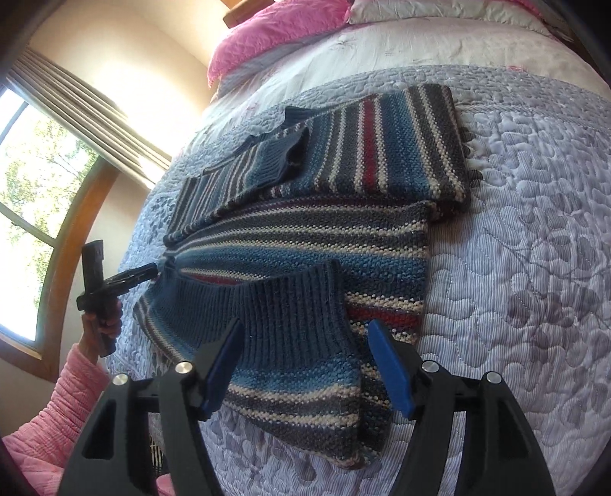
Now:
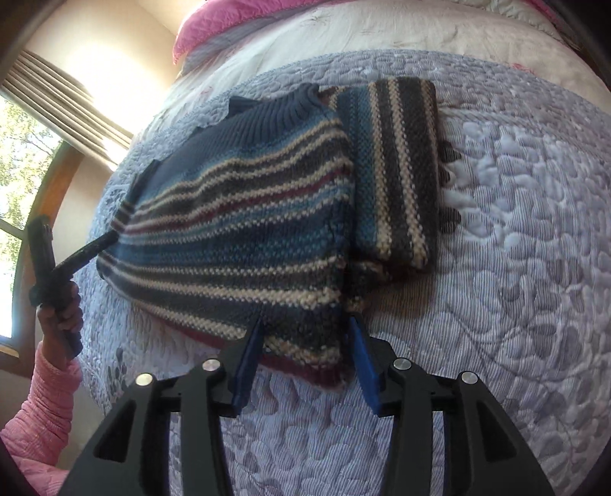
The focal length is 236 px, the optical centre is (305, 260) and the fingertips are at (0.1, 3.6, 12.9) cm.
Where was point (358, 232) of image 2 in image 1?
[415, 182]
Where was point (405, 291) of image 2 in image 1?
[452, 227]
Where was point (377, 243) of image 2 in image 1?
[430, 187]
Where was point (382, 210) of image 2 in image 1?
[428, 171]
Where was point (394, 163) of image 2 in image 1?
[431, 140]
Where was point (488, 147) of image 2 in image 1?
[494, 128]
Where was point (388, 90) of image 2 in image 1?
[419, 93]
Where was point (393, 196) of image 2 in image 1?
[434, 160]
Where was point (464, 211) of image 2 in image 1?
[484, 171]
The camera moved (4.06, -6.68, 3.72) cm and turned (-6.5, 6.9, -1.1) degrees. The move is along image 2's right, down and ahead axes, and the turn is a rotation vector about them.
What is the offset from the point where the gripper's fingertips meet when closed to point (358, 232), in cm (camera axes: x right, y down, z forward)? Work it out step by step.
Same point in image 1: (415, 182)
Lens distortion: too large to triangulate
Depth: about 13.9 cm
Right of the camera = (x - centre x) * depth / focal length = (358 - 305) * 13.9 / 236 = 3.1 cm
Down from the camera = (y - centre y) * depth / focal length = (232 - 260) * 13.9 / 236 = -1.6 cm
From the fingertips = (right, down, depth) - fingertips = (3.1, -1.6, 13.9) - (0.1, 3.6, 12.9) = (3.0, -5.2, 1.0) cm
If I closed now, would that point be between the fingertips? no
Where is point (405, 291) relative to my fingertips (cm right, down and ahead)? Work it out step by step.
Same point in image 1: (452, 227)
Lens distortion: too large to triangulate
Depth: about 13.6 cm
Right of the camera: about 6.2 cm
Down from the camera: about 1.9 cm
From the fingertips = (right, down, depth) - fingertips = (6.2, 1.9, 13.6) - (0.1, 3.6, 12.9) = (6.1, -1.7, 0.7) cm
If I closed now, would that point be between the fingertips? no
